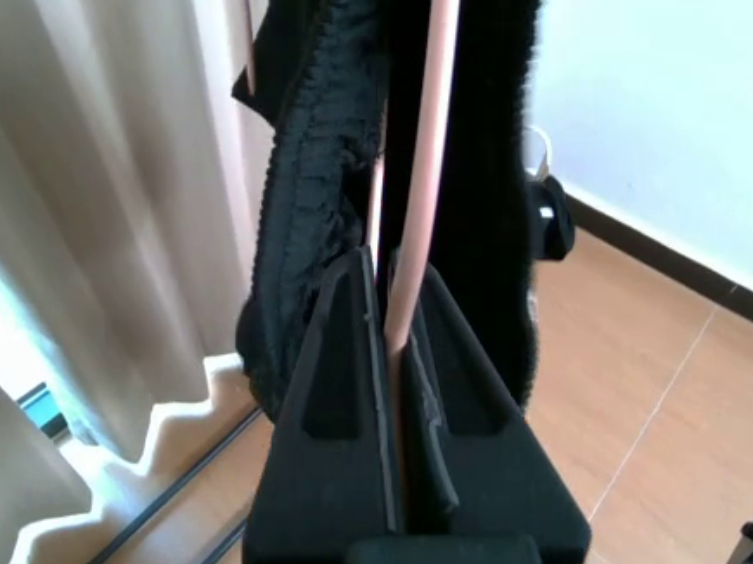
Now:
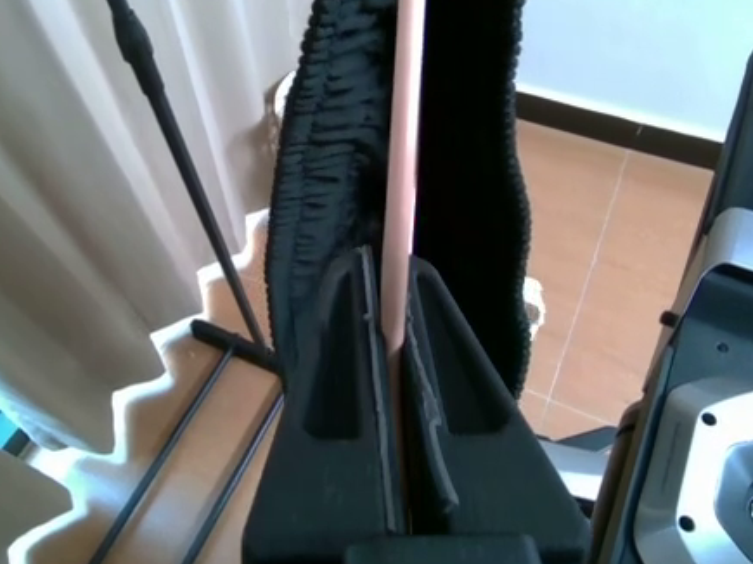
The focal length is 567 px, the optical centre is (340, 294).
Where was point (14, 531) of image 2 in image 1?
[30, 515]
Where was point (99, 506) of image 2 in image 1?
[113, 513]
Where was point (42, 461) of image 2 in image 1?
[72, 451]
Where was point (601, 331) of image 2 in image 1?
[648, 483]
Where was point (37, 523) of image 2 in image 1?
[53, 514]
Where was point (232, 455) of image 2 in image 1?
[249, 500]
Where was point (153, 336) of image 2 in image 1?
[206, 360]
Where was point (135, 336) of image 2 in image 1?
[191, 356]
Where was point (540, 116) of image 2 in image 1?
[634, 249]
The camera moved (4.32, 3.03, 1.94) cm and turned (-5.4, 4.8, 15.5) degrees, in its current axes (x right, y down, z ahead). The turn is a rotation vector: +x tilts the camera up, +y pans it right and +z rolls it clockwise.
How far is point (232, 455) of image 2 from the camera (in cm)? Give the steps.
Match in image 1: (249, 500)
Lens distortion: small
Without the rotation = (249, 500) rotated by (5.4, -4.8, -15.5) degrees = (254, 467)
Parallax in x = 254 − 232 = 22 px
Pixels from centre = 254 − 340 = -86 px
Depth = (focal length × move right − pixels from centre × move ahead) ÷ parallax = (567 × 4.32 − (-86) × 1.94) ÷ 22 = (2449.44 − (-166.84)) ÷ 22 = 2616.28 ÷ 22 = 118.9 cm
